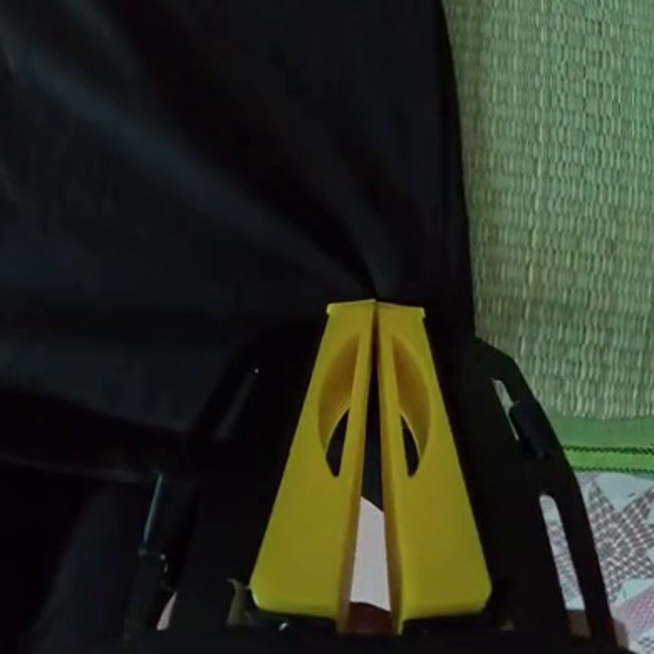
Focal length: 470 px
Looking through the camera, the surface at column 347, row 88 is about 21cm away.
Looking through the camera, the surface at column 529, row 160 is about 20cm away.
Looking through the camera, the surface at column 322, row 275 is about 22cm away.
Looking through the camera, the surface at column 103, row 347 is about 25cm away.
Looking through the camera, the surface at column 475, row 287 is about 21cm away.
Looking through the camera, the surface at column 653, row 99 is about 18cm away.
